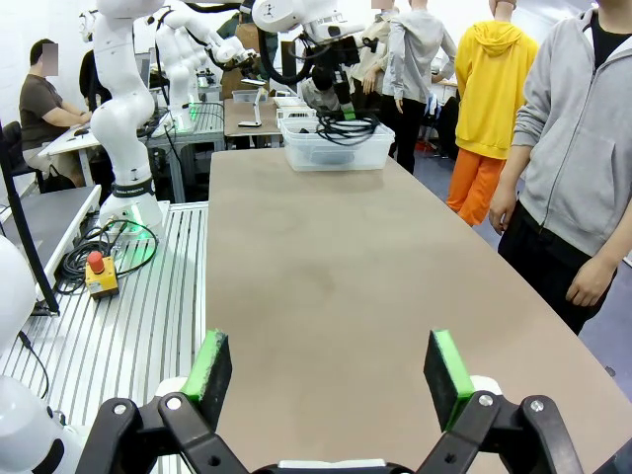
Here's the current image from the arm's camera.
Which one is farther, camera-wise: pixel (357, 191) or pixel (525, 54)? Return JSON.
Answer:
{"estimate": "pixel (525, 54)"}
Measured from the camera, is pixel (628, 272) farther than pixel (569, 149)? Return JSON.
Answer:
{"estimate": true}
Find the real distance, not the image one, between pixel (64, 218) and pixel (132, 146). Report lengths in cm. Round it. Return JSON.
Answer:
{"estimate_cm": 34}
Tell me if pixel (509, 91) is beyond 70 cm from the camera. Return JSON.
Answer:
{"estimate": true}
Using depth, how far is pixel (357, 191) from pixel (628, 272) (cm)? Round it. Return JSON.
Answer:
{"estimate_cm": 280}
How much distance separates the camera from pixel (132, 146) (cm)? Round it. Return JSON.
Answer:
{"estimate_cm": 86}
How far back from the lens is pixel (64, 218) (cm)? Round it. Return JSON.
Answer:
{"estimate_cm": 91}
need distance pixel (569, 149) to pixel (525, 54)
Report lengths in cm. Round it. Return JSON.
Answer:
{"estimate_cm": 110}
